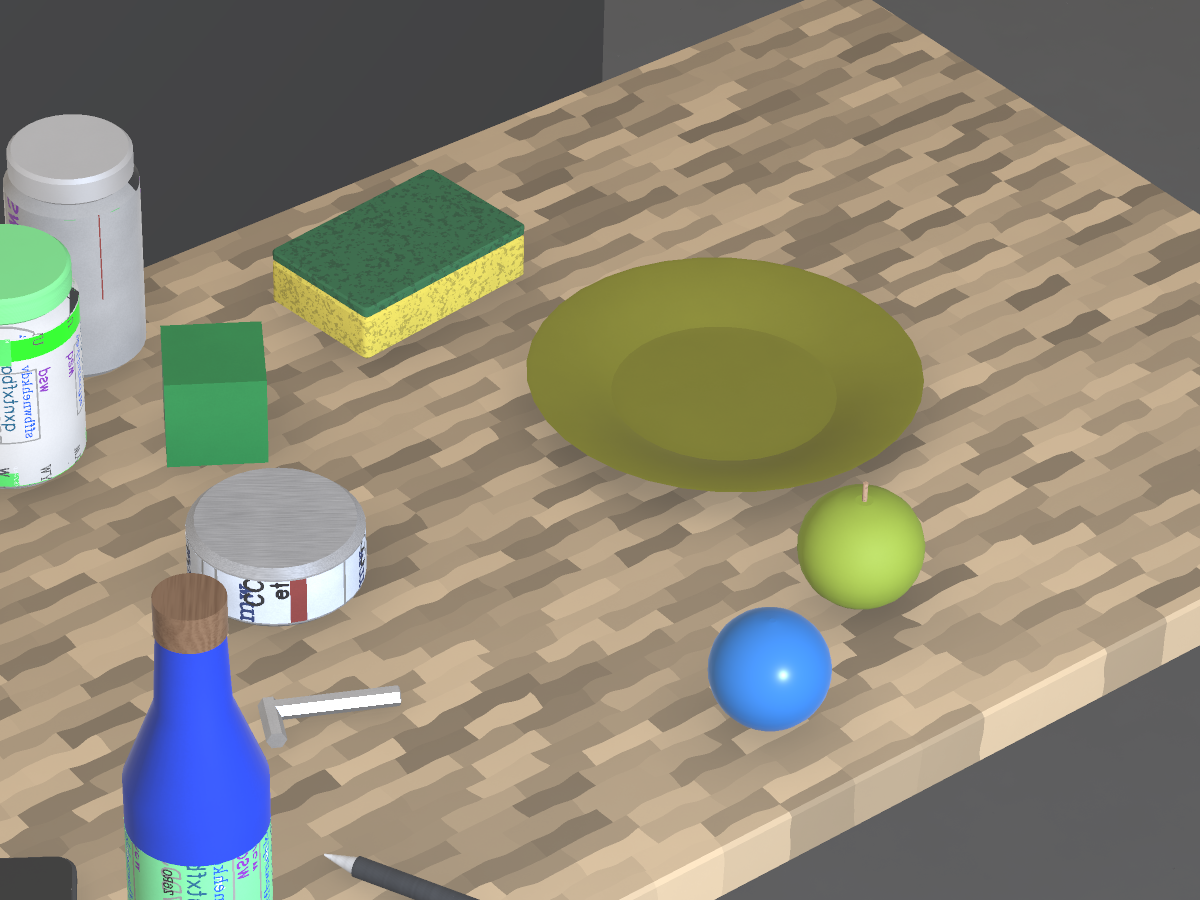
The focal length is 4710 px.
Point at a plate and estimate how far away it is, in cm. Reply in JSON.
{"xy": [725, 374], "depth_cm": 237.2}
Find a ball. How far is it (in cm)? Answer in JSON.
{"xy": [769, 669], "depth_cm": 212.2}
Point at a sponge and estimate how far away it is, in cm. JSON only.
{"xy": [398, 263], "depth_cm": 239.4}
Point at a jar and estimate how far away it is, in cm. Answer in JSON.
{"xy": [91, 218], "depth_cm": 230.1}
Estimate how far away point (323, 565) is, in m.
2.20
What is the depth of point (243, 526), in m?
2.21
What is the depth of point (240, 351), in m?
2.30
